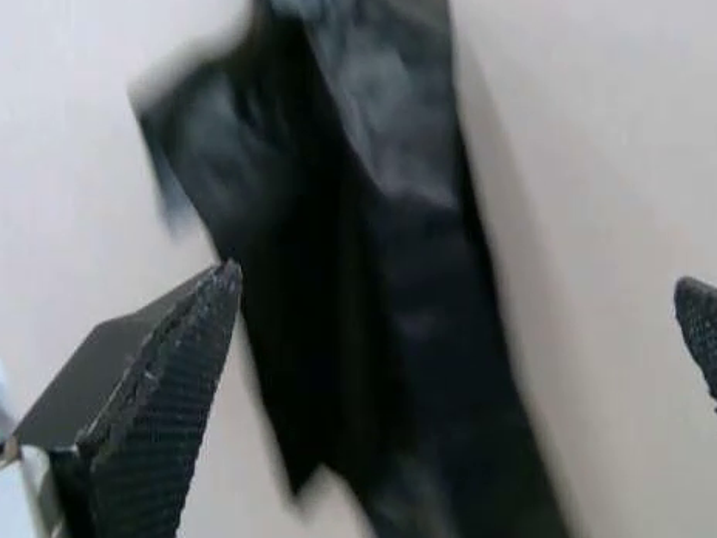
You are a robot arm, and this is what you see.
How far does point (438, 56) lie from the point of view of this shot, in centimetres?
36.8
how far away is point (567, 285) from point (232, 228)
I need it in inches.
12.7
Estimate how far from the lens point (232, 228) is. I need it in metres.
0.465
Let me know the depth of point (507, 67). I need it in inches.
18.1
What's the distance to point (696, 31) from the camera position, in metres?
0.400
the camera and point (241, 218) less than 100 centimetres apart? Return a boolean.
True
